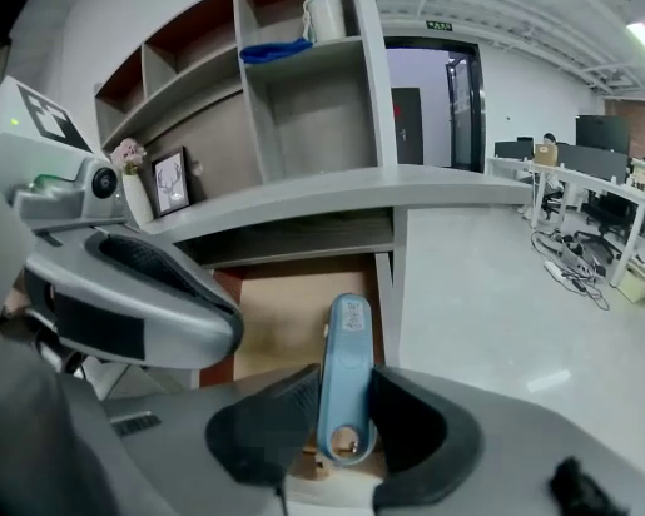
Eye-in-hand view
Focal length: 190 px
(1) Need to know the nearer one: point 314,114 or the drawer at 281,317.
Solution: drawer at 281,317
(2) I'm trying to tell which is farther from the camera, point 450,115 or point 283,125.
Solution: point 450,115
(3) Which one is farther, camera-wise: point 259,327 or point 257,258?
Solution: point 259,327
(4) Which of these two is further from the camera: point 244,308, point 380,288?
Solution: point 244,308
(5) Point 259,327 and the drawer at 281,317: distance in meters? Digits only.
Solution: 0.030
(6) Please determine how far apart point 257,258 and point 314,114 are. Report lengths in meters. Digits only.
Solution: 0.463
